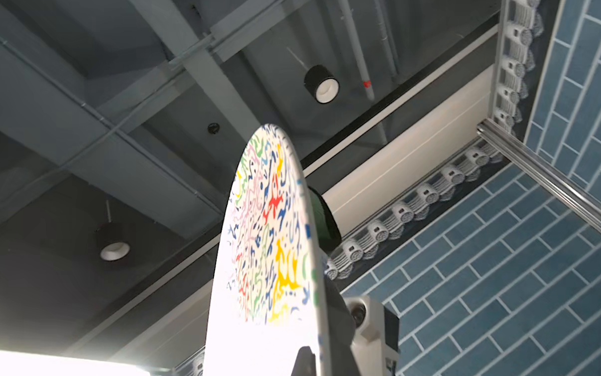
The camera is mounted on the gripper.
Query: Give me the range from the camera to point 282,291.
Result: 15.3 cm
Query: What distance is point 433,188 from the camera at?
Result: 80.7 cm
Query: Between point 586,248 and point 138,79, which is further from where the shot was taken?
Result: point 138,79
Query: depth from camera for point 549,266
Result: 66.9 cm
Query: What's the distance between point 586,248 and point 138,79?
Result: 175.3 cm
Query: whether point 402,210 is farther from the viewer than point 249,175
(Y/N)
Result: Y
